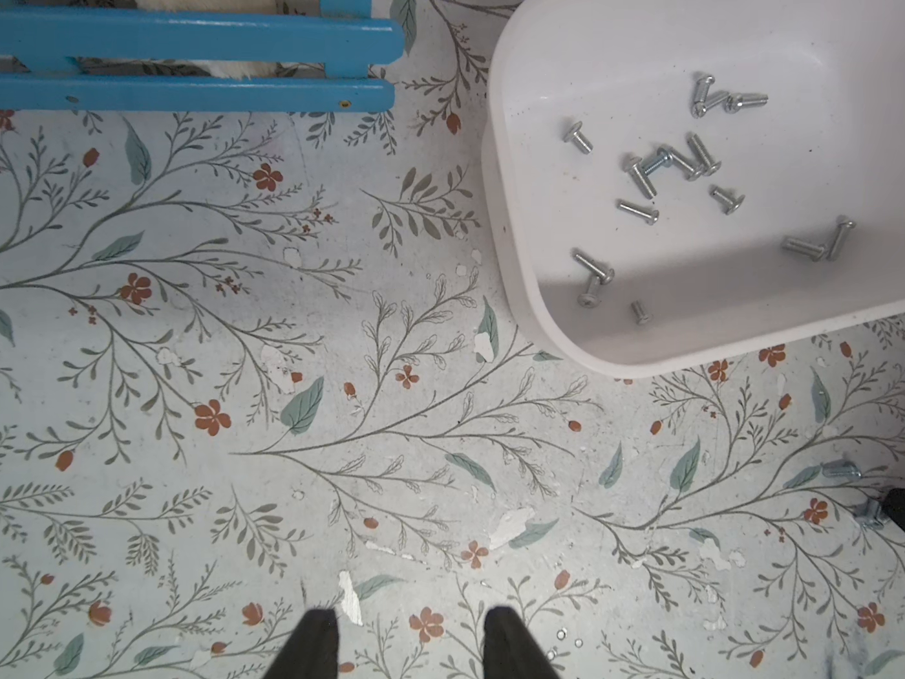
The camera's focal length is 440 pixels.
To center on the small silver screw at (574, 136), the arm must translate right.
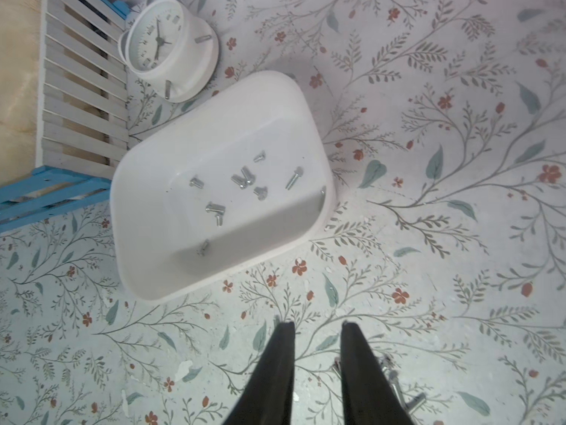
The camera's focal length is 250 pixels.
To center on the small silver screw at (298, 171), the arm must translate left.
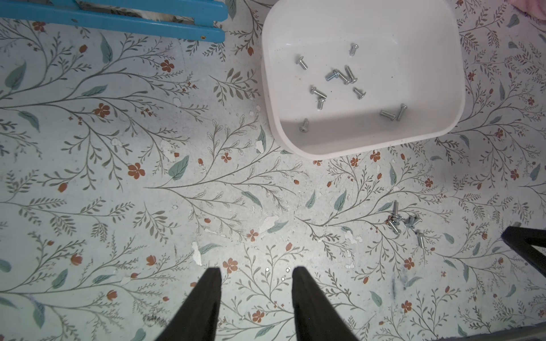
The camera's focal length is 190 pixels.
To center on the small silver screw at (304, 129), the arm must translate right.
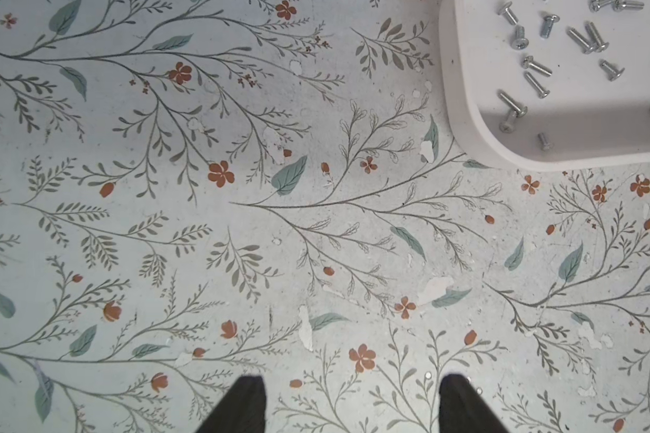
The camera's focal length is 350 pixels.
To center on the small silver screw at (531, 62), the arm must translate right.
